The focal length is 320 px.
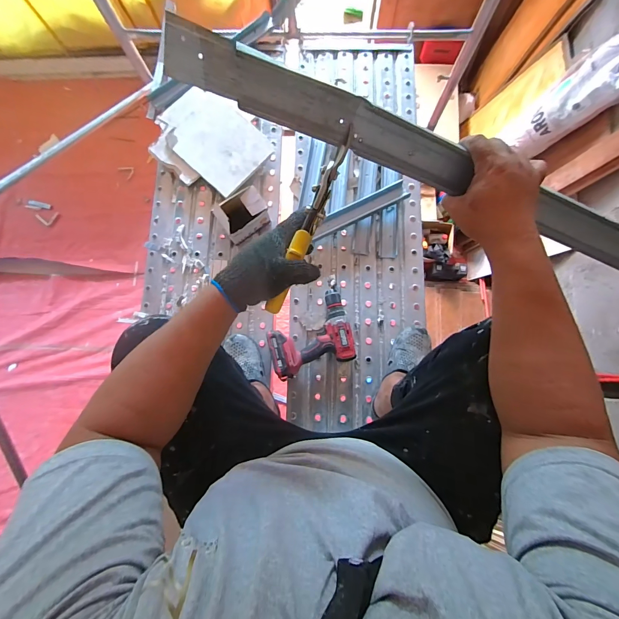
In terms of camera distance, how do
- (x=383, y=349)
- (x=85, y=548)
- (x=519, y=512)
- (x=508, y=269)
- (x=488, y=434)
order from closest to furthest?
(x=85, y=548)
(x=519, y=512)
(x=508, y=269)
(x=488, y=434)
(x=383, y=349)

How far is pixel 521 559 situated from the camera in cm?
25.0

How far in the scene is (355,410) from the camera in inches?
32.99

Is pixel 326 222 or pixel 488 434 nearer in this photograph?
pixel 488 434

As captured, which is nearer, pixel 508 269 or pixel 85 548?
pixel 85 548

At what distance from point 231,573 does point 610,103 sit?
9.407 ft

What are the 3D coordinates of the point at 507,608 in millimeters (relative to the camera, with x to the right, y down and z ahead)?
(125, 189, 201)

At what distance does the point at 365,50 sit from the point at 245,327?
0.973 metres

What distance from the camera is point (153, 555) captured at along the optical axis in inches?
9.65

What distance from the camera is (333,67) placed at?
40.89 inches

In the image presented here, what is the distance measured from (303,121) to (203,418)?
0.405 metres

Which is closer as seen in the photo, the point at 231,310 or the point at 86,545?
the point at 86,545

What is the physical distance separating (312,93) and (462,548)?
455mm

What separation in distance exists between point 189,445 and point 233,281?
9.30 inches

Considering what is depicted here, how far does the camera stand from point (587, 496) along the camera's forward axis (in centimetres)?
25.8

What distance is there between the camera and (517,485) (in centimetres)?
29.8

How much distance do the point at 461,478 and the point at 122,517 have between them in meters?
0.396

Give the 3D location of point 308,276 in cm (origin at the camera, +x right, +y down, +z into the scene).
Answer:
(-0.1, -4.2, 40.4)

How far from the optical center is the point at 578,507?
0.832ft

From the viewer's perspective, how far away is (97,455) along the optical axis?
294 millimetres

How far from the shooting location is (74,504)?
0.252 m

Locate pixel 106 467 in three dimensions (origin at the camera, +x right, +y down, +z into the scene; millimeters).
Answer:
(-183, 143, 287)

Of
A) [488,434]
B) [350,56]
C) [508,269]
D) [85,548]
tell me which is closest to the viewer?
[85,548]
